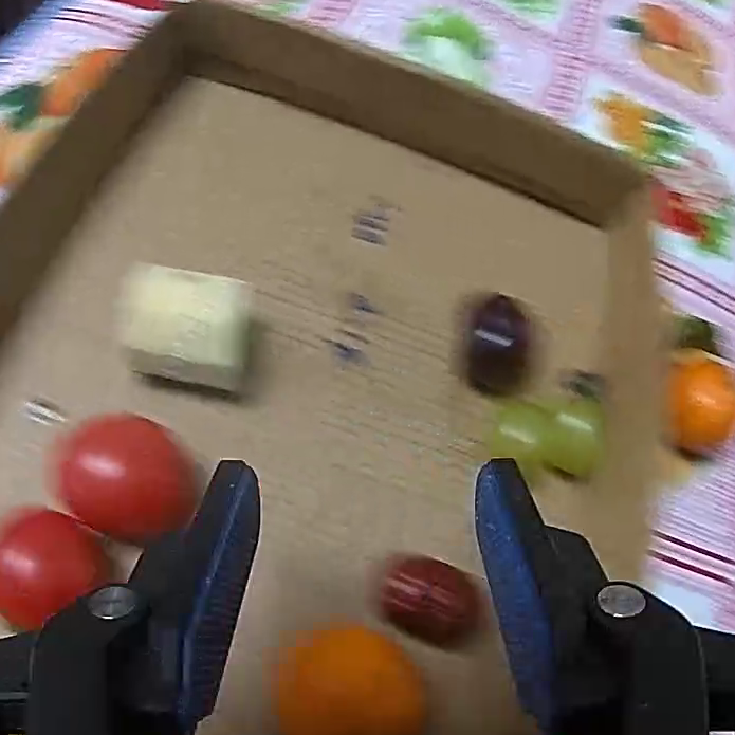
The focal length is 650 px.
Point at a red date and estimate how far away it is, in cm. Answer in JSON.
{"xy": [428, 598], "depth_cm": 15.9}
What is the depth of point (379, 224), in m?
0.237
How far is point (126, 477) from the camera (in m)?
0.149
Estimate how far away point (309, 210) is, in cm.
23.3
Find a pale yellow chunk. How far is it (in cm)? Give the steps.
Pixel: (186, 326)
Opposite edges: (178, 386), (200, 272)
Apparent size = sqrt((200 - 178)^2 + (386 - 272)^2) = 116 px
True size: about 3.3 cm
Depth = focal length * true size / apparent size = 650 * 3.3 / 116 = 18.5 cm
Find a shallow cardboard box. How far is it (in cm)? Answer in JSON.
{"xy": [398, 81], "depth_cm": 23.8}
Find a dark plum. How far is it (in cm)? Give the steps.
Pixel: (497, 341)
Opposite edges: (491, 395), (504, 295)
Apparent size = sqrt((504 - 491)^2 + (395 - 295)^2) = 101 px
True size: about 3.3 cm
Depth = focal length * true size / apparent size = 650 * 3.3 / 101 = 21.2 cm
